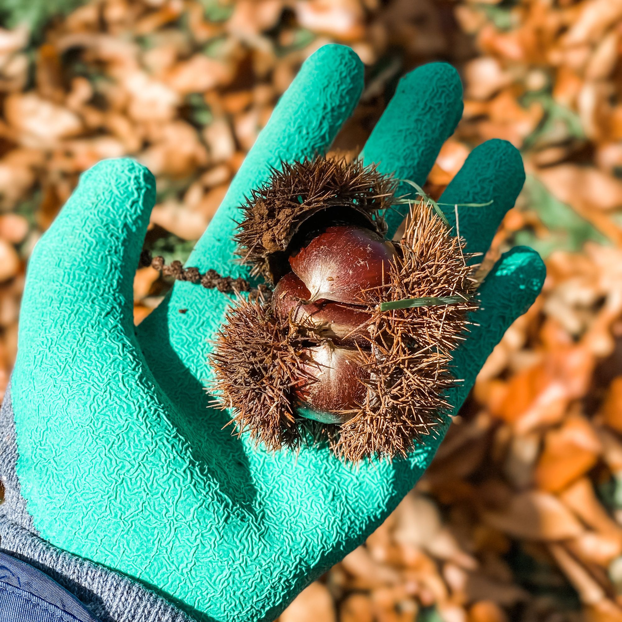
### I'm about to grab the brown chestnut at (344, 265). How wide is it?
[A] 1.7 cm
[B] 2.9 cm
B

### Find the distance between the brown chestnut at (344, 265) and the camera.
[A] 75.6 cm
[B] 24.0 cm
[C] 42.6 cm
[D] 134.0 cm
B

